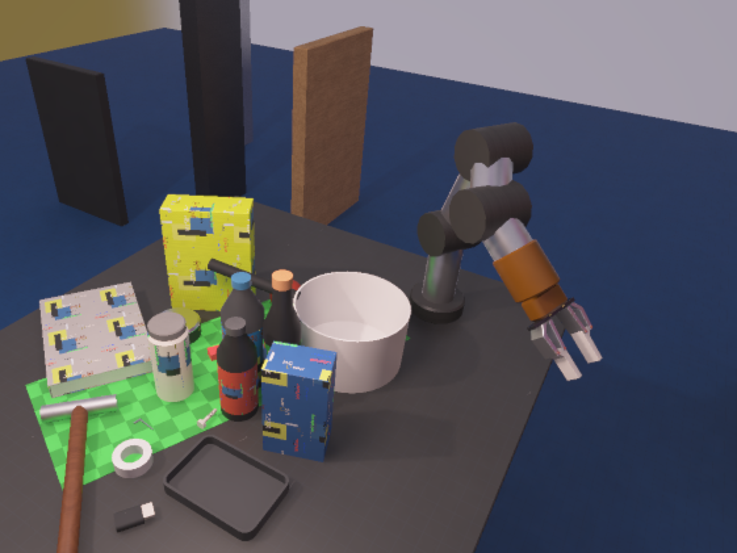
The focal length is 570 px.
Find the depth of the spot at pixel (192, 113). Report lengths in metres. 2.482 m
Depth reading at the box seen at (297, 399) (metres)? 0.777 m
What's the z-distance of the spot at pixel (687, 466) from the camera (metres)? 1.718 m
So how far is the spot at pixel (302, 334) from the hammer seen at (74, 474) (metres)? 0.391 m
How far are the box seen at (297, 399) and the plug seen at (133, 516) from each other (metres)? 0.260 m
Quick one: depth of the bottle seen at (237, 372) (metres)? 0.828 m
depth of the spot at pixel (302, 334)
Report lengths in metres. 0.938 m
